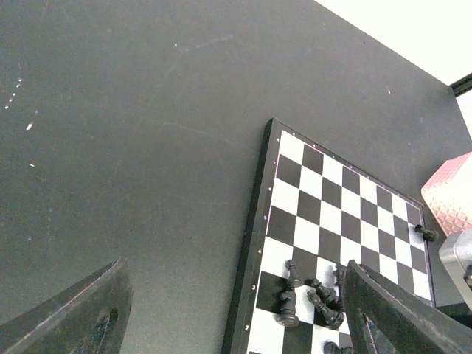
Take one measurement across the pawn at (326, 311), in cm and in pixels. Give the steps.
Real size ≈ 4.3 cm
Edge pixels: (307, 292), (340, 325)
Size in pixels = √((340 − 307)² + (325 − 292)²) = 47 px
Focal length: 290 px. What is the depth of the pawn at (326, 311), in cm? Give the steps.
Depth = focal length × real size ÷ size in pixels = 290 × 4.3 ÷ 47 = 26.5 cm
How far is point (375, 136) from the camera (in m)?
0.460
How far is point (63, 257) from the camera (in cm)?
19.9
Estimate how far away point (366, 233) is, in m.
0.341
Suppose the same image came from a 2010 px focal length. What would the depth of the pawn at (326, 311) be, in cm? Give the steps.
Depth = focal length × real size ÷ size in pixels = 2010 × 4.3 ÷ 47 = 183.9 cm
